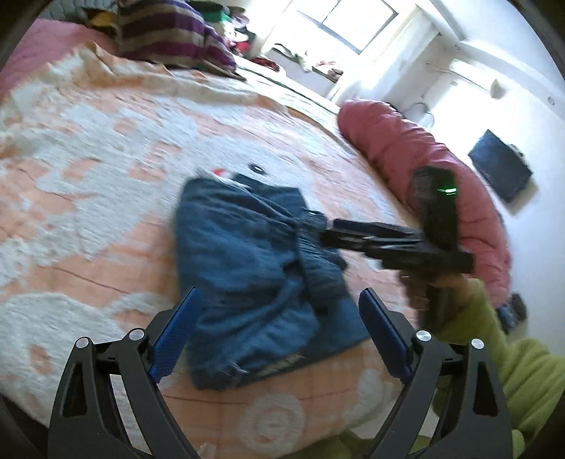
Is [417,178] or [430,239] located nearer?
[430,239]

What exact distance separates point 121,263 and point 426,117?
11.891 ft

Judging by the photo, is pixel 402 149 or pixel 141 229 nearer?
pixel 141 229

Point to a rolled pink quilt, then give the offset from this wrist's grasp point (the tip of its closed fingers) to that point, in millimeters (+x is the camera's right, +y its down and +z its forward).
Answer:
[419,146], offset (489, -338, 474)

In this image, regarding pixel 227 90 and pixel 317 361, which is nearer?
pixel 317 361

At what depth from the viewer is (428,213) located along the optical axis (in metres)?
0.192

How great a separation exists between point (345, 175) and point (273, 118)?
25.9 cm

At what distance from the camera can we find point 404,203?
2.257 ft

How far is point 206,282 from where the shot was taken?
5.62 inches

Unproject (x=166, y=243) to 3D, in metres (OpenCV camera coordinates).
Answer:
(-0.108, 0.010, 0.185)

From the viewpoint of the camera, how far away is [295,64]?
2142 mm

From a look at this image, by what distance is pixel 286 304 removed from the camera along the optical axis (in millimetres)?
172

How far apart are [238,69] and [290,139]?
74.4 cm

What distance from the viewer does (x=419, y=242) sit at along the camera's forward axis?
0.186m

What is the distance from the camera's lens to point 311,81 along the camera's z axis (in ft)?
7.703

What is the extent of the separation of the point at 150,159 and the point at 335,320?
300 millimetres

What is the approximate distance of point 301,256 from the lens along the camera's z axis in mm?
204

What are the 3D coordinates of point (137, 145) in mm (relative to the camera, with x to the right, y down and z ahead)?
(-205, -125, 245)
